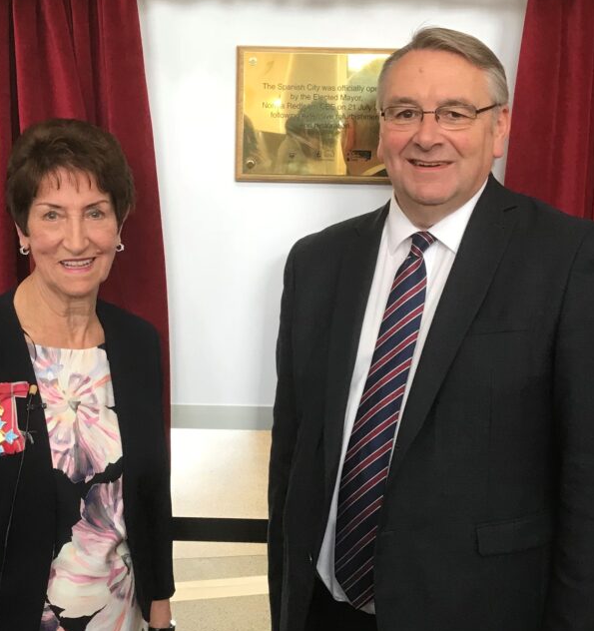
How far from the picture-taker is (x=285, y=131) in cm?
165

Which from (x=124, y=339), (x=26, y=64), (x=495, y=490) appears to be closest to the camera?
(x=495, y=490)

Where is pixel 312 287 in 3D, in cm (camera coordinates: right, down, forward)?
(3, -5, 126)

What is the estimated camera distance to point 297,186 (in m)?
1.68

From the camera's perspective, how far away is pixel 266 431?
6.01 feet

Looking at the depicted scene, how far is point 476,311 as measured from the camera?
1020 mm

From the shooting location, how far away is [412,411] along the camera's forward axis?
1025mm

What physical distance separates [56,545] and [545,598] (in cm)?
82

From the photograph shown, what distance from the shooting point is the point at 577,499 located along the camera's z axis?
1.00 m

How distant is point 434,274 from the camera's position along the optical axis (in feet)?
3.69

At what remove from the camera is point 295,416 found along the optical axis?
4.39ft

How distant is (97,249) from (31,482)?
1.36 ft

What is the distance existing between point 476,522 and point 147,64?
1310 millimetres

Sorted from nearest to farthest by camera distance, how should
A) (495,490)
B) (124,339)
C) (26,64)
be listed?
(495,490) → (124,339) → (26,64)

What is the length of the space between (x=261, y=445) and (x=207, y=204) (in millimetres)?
702

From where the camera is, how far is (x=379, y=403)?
43.5 inches

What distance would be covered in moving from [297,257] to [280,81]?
57 cm

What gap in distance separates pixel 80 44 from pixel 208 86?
0.32 m

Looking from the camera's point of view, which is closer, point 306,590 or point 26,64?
point 306,590

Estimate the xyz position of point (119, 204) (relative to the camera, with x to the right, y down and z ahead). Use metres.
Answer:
(-0.34, -0.21, 1.25)

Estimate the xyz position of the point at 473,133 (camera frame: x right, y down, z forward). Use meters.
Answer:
(0.30, -0.31, 1.09)

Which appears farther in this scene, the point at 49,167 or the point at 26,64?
the point at 26,64

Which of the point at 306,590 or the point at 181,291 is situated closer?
the point at 306,590
